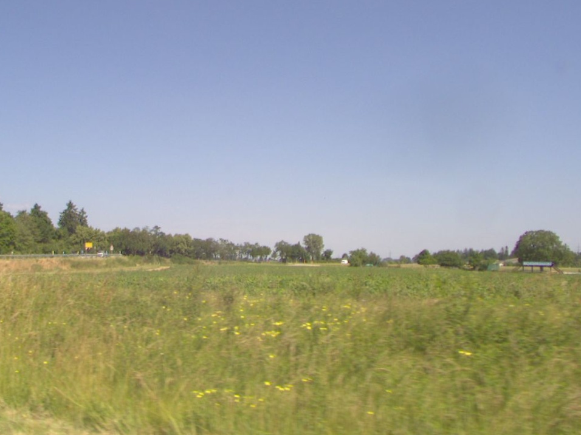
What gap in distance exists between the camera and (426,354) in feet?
25.8

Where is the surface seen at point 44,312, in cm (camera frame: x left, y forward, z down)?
(424, 969, 157)

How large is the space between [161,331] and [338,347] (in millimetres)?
2804

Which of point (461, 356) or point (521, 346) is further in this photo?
point (461, 356)

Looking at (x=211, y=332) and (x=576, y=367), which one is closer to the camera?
(x=576, y=367)

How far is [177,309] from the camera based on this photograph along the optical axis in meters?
9.51

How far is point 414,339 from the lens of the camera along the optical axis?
805 centimetres

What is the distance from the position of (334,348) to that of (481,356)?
1.61m

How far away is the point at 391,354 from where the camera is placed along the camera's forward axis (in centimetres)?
711

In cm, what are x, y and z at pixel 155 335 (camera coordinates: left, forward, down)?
(183, 793, 155)

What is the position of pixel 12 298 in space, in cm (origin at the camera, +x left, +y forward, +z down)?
(455, 915, 128)

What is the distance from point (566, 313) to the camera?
835cm

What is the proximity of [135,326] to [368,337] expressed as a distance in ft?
11.3

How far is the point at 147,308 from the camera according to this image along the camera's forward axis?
9856 millimetres

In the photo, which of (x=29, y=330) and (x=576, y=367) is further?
(x=29, y=330)

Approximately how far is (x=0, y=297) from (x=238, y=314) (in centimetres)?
406

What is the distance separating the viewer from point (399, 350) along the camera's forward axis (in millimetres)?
7349

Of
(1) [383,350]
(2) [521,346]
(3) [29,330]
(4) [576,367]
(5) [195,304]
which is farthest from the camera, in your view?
(5) [195,304]

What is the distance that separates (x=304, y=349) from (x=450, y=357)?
1689mm

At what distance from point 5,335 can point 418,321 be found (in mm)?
5423

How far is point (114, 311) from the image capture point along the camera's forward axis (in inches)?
364

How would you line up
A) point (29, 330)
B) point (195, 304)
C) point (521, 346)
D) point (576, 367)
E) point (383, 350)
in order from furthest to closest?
point (195, 304) > point (29, 330) > point (383, 350) > point (521, 346) > point (576, 367)

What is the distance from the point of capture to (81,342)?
724 centimetres
